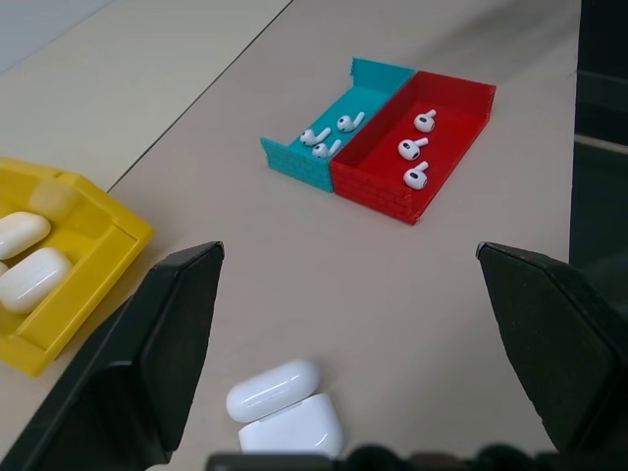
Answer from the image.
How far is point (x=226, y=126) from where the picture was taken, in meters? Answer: Depth: 0.395 m.
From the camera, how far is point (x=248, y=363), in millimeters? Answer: The depth is 229 mm.
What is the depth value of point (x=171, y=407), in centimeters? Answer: 6.9 cm, roughly.
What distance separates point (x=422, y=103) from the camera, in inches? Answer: About 14.2 in.
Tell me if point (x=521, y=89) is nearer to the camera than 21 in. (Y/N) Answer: Y
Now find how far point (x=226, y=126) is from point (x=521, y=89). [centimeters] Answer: Estimated: 28.3 cm.
